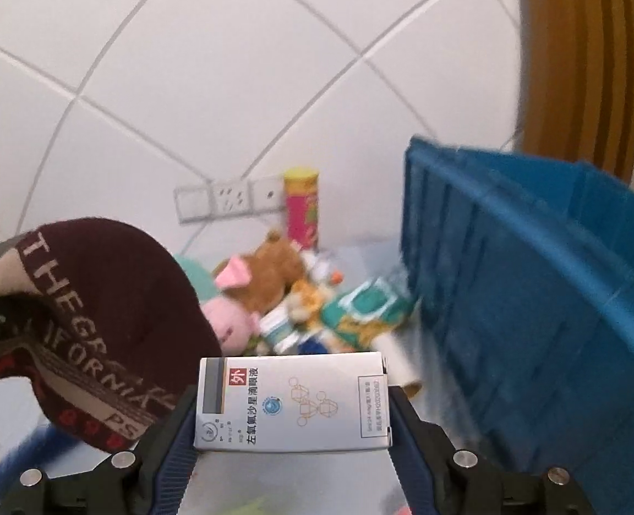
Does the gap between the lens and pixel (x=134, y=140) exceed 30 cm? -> Yes
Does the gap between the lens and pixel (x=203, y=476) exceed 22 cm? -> Yes
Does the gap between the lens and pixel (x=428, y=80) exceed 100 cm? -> No
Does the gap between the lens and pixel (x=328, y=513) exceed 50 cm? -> No
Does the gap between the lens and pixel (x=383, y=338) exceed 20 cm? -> Yes
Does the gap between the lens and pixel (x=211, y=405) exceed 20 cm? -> No
